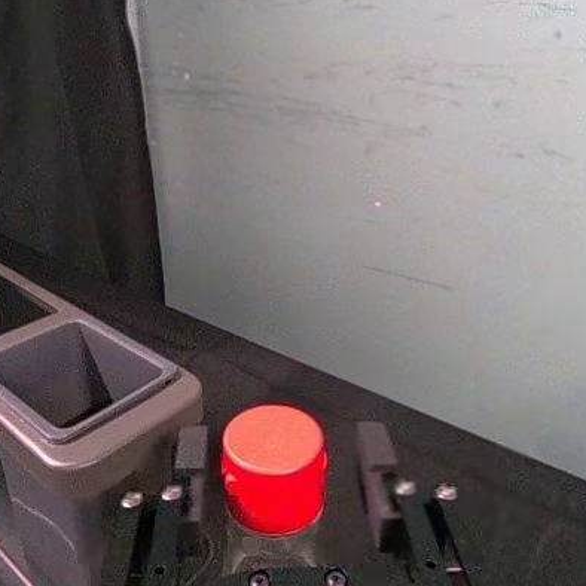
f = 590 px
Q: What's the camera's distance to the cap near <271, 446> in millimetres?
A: 162
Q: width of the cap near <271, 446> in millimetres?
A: 30
